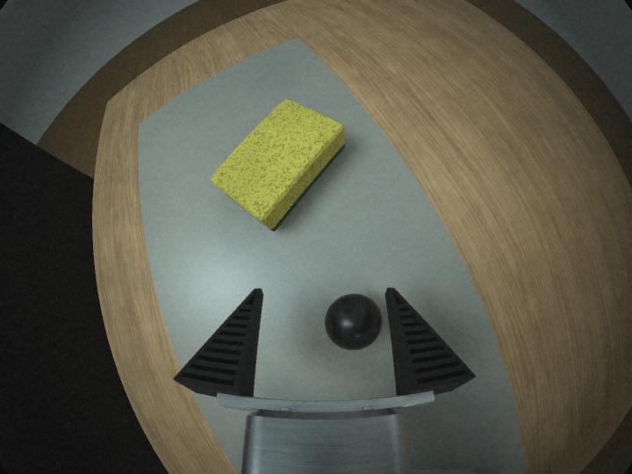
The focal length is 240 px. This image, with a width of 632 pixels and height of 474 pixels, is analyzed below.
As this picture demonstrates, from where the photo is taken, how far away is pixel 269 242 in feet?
0.654

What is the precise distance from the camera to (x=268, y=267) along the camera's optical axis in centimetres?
19.4

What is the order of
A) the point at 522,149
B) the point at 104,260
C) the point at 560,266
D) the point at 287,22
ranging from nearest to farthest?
the point at 560,266 < the point at 522,149 < the point at 104,260 < the point at 287,22

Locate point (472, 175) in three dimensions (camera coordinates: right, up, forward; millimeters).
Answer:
(148, 59, 191)

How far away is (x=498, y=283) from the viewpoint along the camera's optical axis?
0.166m

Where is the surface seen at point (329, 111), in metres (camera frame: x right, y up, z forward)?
(0.014, 0.128, 0.224)

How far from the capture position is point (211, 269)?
0.658 ft

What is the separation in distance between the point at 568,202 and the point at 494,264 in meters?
0.151

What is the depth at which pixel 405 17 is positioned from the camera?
0.264 meters

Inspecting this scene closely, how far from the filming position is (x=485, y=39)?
9.43 inches

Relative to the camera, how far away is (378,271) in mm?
183

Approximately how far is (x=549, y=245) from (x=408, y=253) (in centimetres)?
16.3

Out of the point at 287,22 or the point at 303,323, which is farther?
the point at 287,22

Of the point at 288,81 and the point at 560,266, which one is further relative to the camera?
the point at 288,81

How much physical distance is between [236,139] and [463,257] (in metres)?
0.245

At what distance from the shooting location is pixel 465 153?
7.74 inches

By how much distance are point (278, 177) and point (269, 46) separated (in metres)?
0.255
